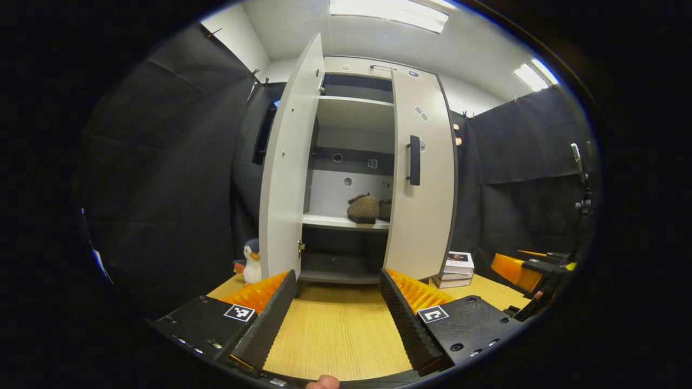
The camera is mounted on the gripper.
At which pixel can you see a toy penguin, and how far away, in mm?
(251, 262), 512 millimeters
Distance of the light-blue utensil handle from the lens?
Can't see any light-blue utensil handle.
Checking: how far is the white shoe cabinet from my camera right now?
619 millimeters.
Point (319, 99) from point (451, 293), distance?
1000 millimeters.
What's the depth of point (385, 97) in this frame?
620 millimeters.
